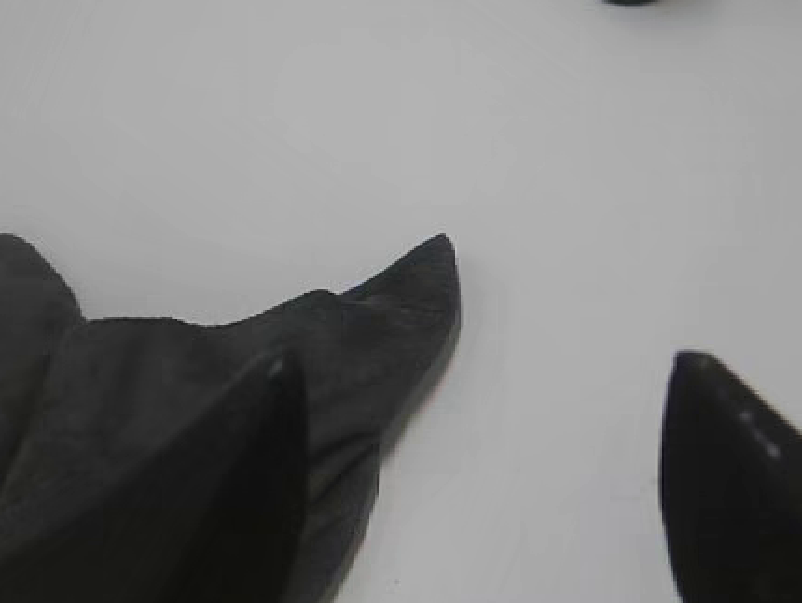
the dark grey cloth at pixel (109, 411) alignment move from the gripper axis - Left by 11.8cm, down by 10.1cm.
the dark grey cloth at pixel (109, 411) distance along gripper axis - 15.0cm.
